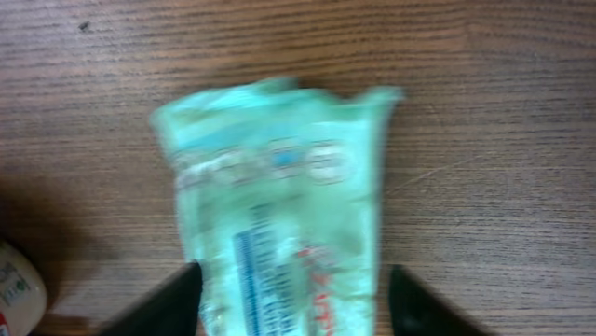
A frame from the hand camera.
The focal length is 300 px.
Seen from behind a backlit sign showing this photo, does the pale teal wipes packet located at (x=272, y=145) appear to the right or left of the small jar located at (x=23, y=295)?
left

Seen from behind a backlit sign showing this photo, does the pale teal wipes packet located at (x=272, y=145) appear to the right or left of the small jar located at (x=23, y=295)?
left

